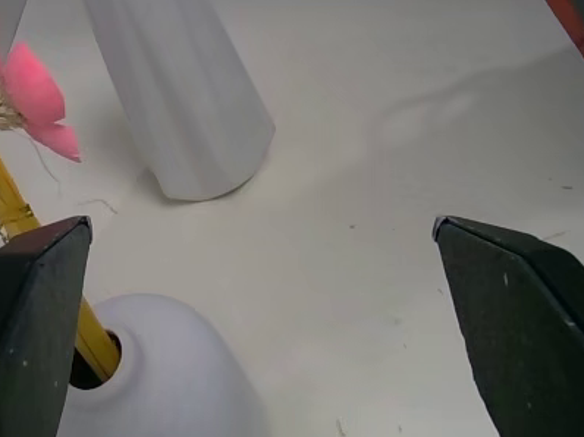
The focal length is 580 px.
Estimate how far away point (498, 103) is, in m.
0.301
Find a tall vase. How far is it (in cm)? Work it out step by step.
Pixel: (201, 128)
Edges: (115, 84), (223, 28)
Size in the image = √((223 − 115)² + (84 − 28)²) = 122 px
Actual size ≈ 5.9 cm
Depth = focal length × actual size / size in the image = 580 × 5.9 / 122 = 28.0 cm
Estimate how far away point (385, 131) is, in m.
0.312
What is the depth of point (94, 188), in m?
0.349
